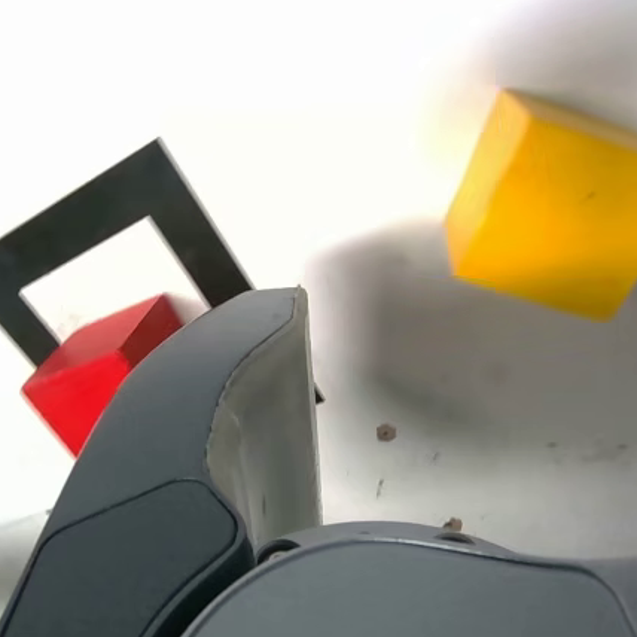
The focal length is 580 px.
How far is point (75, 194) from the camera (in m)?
0.188
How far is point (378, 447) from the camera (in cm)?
22.4
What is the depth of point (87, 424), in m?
0.182
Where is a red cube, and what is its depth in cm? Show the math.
Location: (72, 387)
Edges: (47, 423), (148, 299)
Span in the image = √((148 - 47)² + (423 - 299)²) = 160 px
Real span ≈ 5.2 cm
Distance from the camera = focal length × real span / span in the image = 580 × 5.2 / 160 = 18.9 cm
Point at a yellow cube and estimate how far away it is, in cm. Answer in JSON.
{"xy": [567, 201], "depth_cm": 12.9}
